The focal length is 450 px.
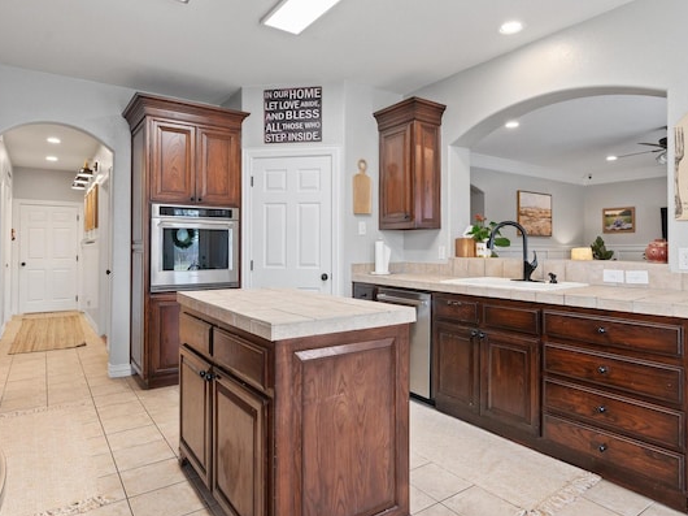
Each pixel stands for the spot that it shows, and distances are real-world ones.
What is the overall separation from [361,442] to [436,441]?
1.23 meters

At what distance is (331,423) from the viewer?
5.22 feet

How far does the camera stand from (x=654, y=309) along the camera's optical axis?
2006mm

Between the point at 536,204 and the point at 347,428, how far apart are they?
25.0ft

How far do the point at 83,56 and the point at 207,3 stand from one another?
1397 millimetres

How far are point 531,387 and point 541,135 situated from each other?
4.58 metres

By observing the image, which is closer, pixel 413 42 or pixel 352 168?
pixel 413 42

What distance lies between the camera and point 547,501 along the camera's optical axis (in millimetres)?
2057

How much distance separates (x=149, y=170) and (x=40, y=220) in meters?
5.85

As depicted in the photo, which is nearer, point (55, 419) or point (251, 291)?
point (251, 291)

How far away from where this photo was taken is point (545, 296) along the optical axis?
242 cm

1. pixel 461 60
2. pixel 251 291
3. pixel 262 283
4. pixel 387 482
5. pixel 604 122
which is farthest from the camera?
pixel 604 122

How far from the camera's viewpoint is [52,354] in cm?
504

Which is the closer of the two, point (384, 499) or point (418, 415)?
point (384, 499)

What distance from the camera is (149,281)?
372 centimetres

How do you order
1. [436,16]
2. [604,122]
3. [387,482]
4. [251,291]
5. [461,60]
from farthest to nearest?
[604,122] > [461,60] > [436,16] > [251,291] > [387,482]

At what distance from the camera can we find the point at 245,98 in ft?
14.0

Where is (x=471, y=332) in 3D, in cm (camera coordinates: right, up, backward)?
(81, -46, -284)

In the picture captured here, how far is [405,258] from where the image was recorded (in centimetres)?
439

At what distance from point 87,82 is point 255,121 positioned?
1.48 meters

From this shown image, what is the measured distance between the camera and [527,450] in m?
2.56

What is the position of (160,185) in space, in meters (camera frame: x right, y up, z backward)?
(-1.50, 0.60, -3.74)

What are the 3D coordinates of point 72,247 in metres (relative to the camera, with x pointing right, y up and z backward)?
(-4.97, 0.20, -8.42)
